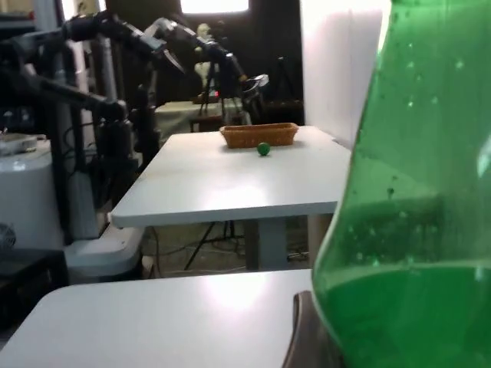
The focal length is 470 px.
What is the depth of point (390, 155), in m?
0.079
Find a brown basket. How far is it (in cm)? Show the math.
Position in the image: (275, 134)
Endpoints: (224, 137), (295, 133)
Apparent size = √((295 − 224)² + (137 − 133)²) = 71 px
Physical size ≈ 26.3 cm
Distance = focal length × physical size / apparent size = 470 × 26.3 / 71 = 174.1 cm
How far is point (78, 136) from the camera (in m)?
1.361
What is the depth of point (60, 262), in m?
1.306
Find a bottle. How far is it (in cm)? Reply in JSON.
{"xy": [401, 275], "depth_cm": 7.8}
